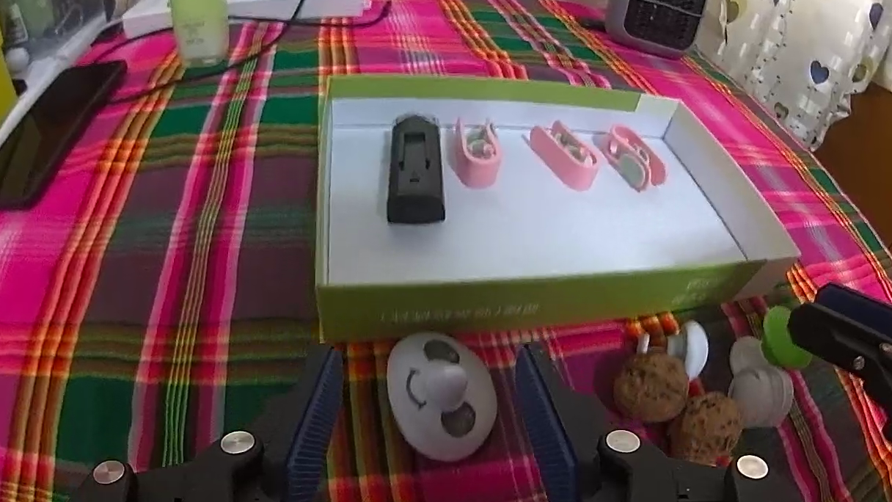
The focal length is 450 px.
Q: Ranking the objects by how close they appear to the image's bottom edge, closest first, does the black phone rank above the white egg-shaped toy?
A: no
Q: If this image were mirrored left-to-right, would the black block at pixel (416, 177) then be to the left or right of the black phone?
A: left
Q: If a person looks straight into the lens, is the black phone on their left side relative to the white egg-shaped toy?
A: no
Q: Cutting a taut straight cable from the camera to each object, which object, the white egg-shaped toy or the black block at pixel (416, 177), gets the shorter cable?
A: the white egg-shaped toy
